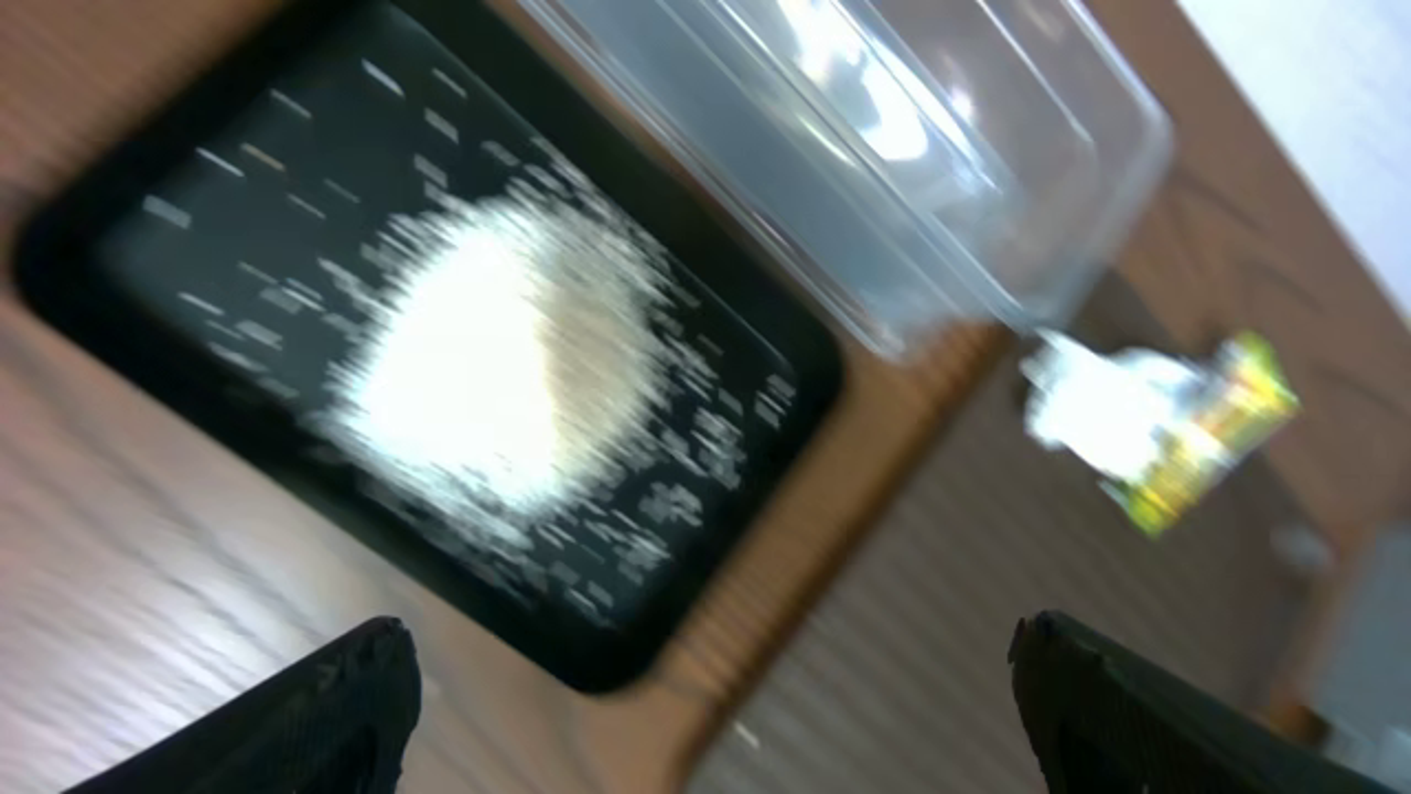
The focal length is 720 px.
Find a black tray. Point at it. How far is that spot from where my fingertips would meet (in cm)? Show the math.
Where the fingertips would meet: pixel (703, 652), depth ≈ 9.5 cm
Black tray: pixel (223, 217), depth ≈ 27.4 cm
Ahead = object depth - fingertip depth = 27.4 - 9.5 = 17.9 cm
Right of the fingertips ≈ -18.8 cm
Down from the fingertips ≈ -10.4 cm
Straight-line distance = √(ahead² + right² + down²) = √(17.9² + (-18.8)² + (-10.4)²) = 28.0 cm
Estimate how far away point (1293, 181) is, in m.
0.511
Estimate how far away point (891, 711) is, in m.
0.370
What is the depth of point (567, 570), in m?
0.315
